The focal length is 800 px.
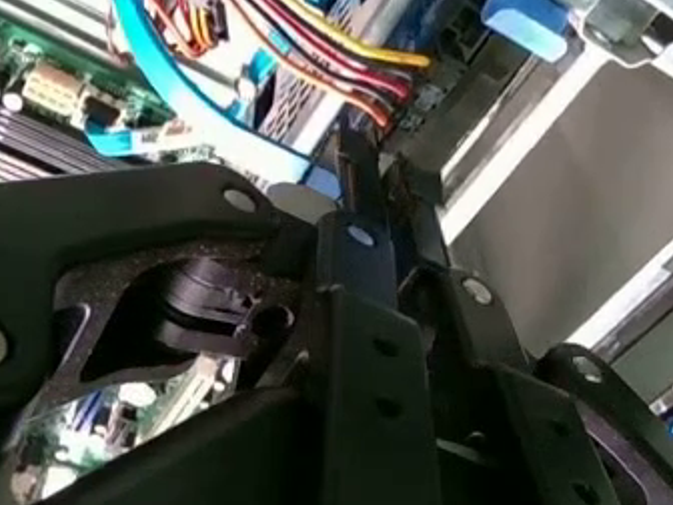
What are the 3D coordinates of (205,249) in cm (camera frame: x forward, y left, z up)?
(10.4, 1.7, 0.0)

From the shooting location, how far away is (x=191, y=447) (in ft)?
0.249

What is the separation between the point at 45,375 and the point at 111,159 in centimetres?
27.4

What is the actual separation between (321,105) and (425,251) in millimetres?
56

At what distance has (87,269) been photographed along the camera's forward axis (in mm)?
88

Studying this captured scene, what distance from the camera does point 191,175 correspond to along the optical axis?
0.363 feet

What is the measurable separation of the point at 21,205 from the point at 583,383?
0.265 feet

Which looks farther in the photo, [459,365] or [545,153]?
[545,153]

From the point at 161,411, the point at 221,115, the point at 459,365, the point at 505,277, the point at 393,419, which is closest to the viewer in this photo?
the point at 393,419

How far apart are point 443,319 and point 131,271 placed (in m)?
0.049

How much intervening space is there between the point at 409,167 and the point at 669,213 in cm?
7.1

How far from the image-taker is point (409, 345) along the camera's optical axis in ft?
0.311

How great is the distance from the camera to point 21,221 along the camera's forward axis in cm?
8.5

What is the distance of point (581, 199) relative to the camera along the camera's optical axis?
9.68 inches

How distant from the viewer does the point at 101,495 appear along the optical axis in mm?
67

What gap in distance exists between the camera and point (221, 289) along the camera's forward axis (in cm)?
11.0

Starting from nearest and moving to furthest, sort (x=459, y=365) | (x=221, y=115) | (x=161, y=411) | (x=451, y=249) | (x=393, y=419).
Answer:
(x=393, y=419) < (x=459, y=365) < (x=221, y=115) < (x=451, y=249) < (x=161, y=411)

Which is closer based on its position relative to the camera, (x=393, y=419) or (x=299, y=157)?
(x=393, y=419)

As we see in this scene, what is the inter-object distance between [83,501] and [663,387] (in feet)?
0.541

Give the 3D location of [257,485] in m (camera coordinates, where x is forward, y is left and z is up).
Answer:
(0.076, 0.008, -0.022)

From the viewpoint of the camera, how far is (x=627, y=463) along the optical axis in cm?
10.8

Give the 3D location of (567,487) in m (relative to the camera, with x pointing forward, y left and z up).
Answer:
(0.084, -0.024, -0.025)

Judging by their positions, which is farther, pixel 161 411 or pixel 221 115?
pixel 161 411
